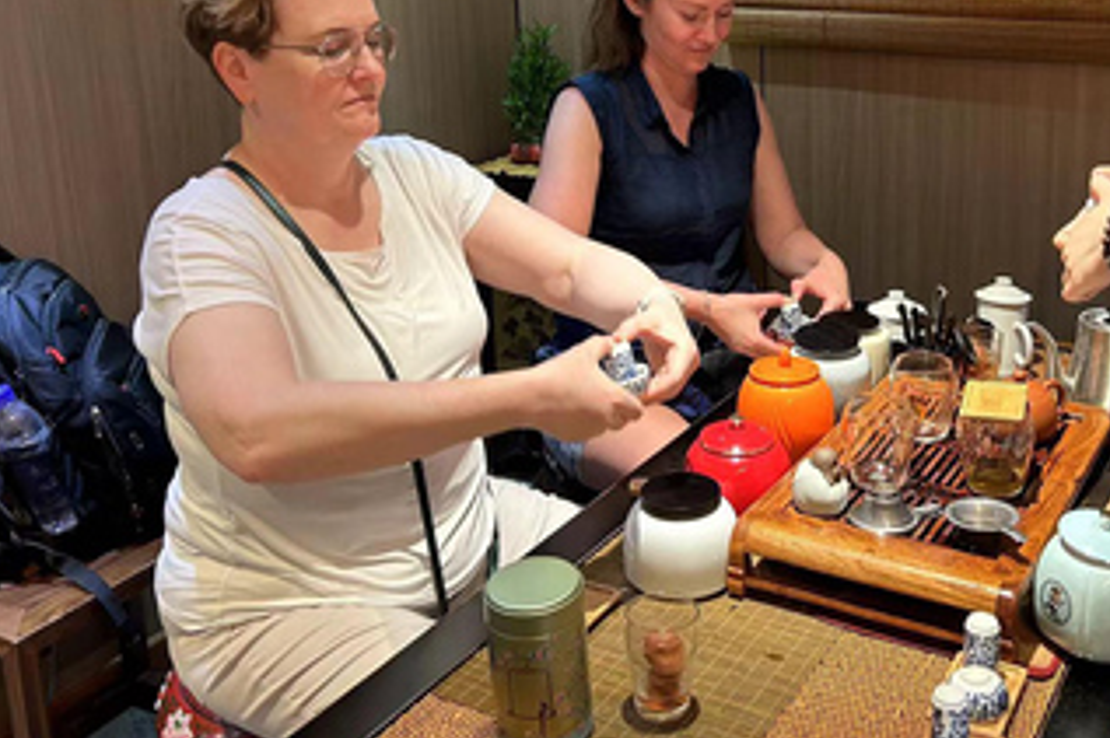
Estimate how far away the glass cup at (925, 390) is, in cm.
159.7
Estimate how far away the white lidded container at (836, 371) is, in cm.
175.7
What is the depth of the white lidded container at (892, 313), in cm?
198.7
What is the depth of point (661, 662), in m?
1.129
